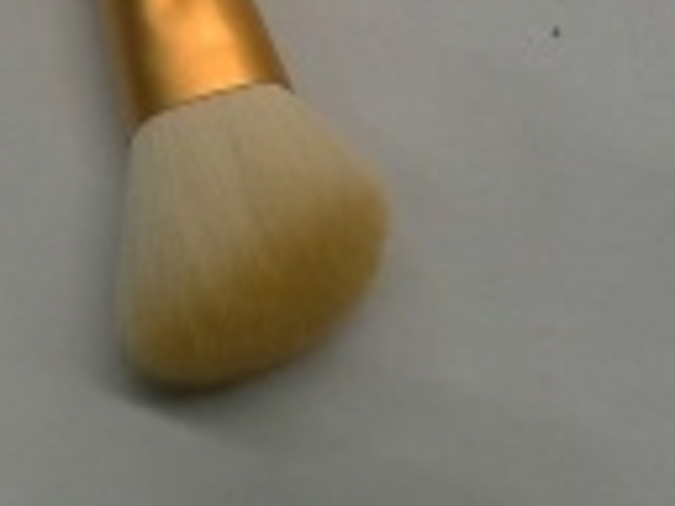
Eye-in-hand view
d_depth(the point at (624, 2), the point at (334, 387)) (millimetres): 25
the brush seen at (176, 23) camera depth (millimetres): 150
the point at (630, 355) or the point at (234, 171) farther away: point at (630, 355)
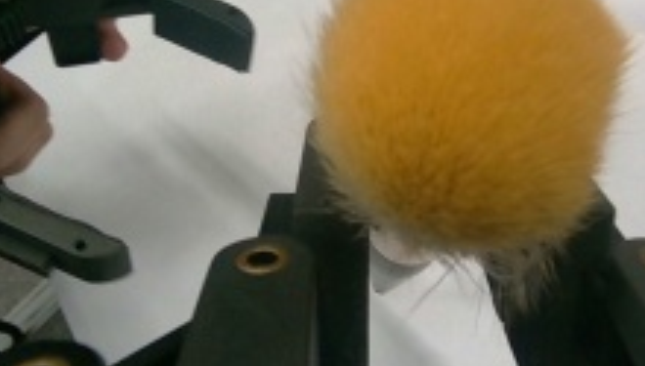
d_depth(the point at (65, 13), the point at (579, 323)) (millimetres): 146
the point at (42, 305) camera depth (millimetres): 1402
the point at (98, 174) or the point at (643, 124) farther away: point at (98, 174)
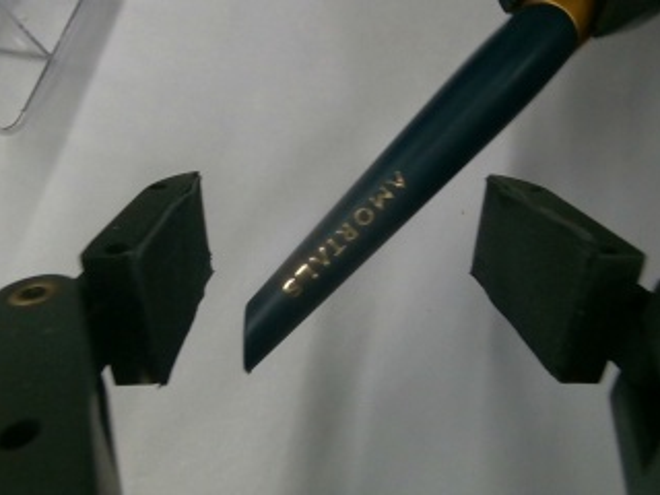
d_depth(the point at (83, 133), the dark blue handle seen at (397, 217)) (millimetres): 107
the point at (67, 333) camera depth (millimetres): 65
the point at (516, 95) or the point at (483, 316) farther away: point at (483, 316)
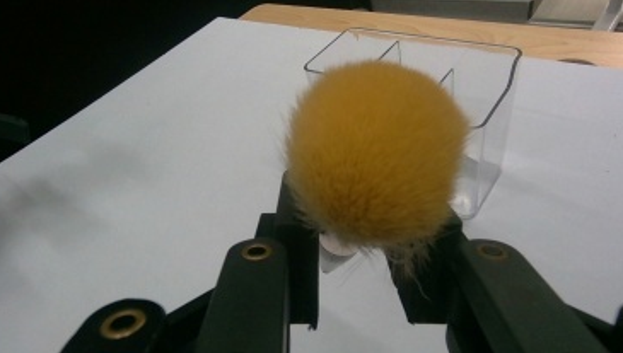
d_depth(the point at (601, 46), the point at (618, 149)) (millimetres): 116
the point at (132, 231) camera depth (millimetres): 344
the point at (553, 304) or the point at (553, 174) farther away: point at (553, 174)
